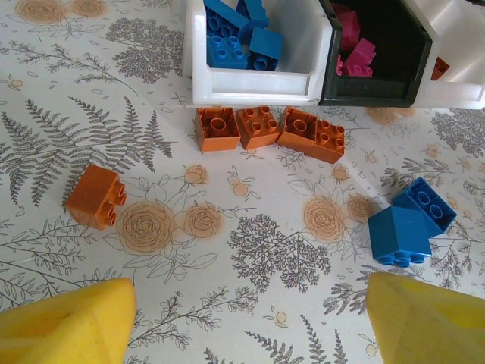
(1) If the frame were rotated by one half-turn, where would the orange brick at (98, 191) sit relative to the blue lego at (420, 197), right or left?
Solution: right
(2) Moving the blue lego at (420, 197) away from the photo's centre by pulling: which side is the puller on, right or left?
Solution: right
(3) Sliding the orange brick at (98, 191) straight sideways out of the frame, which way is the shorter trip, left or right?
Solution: left
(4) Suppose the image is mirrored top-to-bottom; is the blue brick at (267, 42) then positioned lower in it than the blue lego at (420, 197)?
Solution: yes
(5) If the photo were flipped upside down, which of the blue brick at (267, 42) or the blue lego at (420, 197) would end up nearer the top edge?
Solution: the blue lego
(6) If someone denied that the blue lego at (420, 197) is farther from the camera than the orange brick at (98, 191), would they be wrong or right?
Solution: wrong
